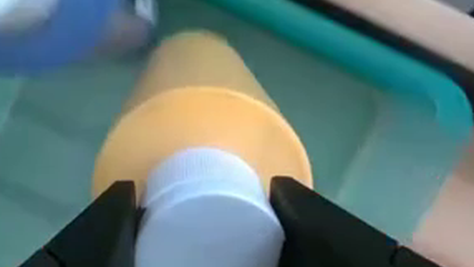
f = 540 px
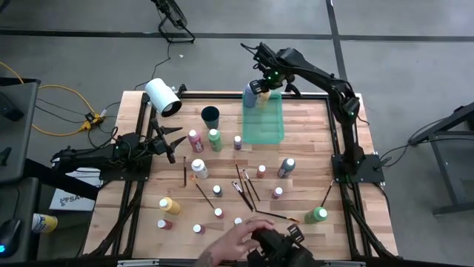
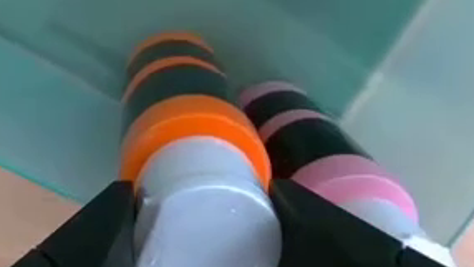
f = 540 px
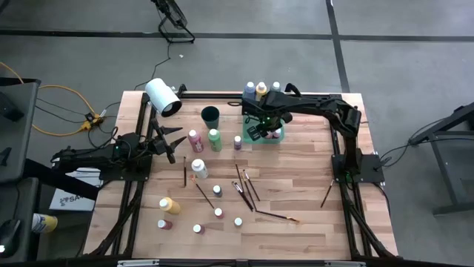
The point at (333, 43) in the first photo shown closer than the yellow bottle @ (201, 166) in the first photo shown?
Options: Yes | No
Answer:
No
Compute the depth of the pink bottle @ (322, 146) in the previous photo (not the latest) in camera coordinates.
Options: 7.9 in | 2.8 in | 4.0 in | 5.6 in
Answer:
5.6 in
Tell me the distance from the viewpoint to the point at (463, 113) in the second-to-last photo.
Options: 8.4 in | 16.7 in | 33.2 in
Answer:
8.4 in
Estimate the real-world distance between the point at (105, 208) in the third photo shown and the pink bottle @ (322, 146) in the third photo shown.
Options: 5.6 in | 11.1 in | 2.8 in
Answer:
2.8 in
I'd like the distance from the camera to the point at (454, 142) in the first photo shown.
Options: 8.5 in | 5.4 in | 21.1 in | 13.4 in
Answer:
8.5 in
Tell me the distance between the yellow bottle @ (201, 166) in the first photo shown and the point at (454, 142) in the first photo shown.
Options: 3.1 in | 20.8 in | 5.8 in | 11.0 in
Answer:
5.8 in
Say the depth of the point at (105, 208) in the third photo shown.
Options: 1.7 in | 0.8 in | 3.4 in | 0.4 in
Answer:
3.4 in
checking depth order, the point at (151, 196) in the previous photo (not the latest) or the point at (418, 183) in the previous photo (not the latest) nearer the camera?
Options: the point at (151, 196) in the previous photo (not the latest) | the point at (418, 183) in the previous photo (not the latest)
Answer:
the point at (151, 196) in the previous photo (not the latest)
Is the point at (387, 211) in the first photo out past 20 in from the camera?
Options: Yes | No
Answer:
No
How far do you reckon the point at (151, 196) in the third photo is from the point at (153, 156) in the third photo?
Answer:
0.5 in
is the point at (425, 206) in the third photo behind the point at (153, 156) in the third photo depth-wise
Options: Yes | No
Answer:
Yes
